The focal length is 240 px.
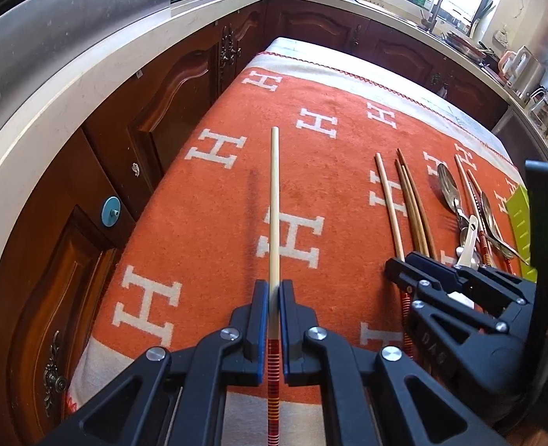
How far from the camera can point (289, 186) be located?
205 mm

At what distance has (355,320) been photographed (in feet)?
0.514

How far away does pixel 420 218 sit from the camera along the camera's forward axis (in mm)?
209

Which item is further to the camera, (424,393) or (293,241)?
(293,241)

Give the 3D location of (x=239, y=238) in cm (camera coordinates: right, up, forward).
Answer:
(-2.5, -1.1, 17.5)

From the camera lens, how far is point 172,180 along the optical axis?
0.191 meters

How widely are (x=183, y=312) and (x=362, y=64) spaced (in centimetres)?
52.8

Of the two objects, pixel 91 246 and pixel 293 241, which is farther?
pixel 91 246

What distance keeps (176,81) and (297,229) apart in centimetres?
30.5

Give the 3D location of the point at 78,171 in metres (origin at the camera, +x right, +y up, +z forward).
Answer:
(-0.183, 0.048, 0.167)

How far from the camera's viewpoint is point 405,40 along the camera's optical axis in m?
0.590

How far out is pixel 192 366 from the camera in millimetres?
62

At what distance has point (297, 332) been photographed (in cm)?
8.3

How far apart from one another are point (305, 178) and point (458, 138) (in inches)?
13.57

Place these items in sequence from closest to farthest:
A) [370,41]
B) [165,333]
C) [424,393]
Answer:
[424,393]
[165,333]
[370,41]

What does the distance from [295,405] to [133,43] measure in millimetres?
324

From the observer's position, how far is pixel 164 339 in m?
0.132

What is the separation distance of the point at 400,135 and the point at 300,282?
0.818ft

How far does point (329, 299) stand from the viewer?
6.38 inches

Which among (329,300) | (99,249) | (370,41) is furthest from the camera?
(370,41)

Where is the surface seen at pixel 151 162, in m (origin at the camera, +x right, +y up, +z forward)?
(-0.180, 0.088, 0.315)

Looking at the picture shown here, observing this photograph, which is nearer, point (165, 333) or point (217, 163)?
point (165, 333)

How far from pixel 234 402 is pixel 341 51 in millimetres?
977
